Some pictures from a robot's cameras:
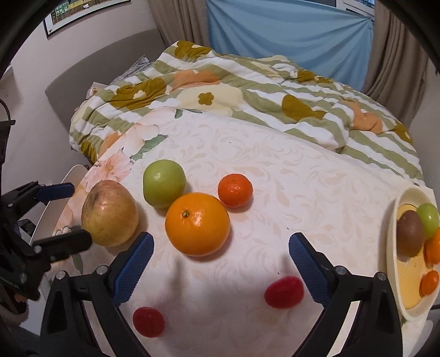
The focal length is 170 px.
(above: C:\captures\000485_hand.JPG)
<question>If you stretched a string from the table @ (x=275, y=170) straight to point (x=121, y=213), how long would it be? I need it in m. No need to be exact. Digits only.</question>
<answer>0.18</answer>
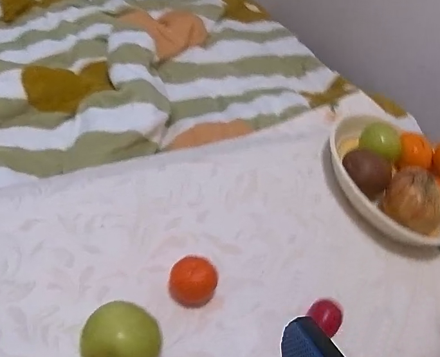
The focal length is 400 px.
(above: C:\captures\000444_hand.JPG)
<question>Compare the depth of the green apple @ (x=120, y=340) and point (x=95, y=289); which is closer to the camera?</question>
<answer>green apple @ (x=120, y=340)</answer>
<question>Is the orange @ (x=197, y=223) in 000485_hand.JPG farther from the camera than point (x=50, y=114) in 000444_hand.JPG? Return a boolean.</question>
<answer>false</answer>
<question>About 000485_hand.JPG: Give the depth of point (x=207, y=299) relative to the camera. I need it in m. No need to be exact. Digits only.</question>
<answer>0.13</answer>
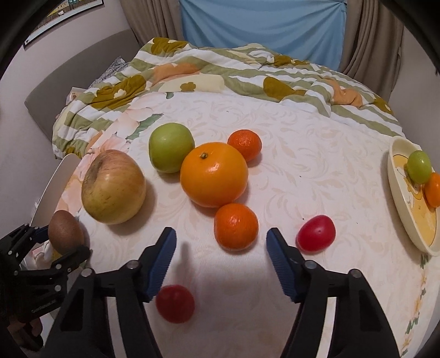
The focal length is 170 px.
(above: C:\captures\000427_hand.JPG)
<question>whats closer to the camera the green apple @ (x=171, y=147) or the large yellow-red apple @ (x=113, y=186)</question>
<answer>large yellow-red apple</answer>
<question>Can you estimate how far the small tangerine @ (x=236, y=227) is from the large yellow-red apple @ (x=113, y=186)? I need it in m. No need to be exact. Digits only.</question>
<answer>0.10</answer>
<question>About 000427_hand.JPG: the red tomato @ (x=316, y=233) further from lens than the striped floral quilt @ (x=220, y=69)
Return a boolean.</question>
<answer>false</answer>
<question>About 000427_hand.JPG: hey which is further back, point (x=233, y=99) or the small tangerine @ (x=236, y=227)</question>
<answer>point (x=233, y=99)</answer>
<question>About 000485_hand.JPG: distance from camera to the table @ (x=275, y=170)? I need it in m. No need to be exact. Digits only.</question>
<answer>0.20</answer>
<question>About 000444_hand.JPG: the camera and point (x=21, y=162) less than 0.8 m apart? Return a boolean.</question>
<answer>true</answer>
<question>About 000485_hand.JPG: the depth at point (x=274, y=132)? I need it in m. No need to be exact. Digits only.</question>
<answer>0.24</answer>
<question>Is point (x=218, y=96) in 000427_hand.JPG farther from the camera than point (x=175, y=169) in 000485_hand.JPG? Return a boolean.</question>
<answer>true</answer>
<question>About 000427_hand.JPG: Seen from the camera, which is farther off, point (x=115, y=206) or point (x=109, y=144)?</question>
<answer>point (x=109, y=144)</answer>
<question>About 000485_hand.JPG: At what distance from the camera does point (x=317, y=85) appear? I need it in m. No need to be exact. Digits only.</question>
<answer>0.67</answer>
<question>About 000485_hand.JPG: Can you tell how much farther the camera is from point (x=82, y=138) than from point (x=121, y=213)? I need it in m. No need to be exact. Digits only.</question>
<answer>0.53</answer>
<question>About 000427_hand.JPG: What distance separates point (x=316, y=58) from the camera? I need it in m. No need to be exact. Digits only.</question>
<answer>0.88</answer>
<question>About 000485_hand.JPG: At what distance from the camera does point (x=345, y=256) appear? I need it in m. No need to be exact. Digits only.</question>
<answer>0.13</answer>
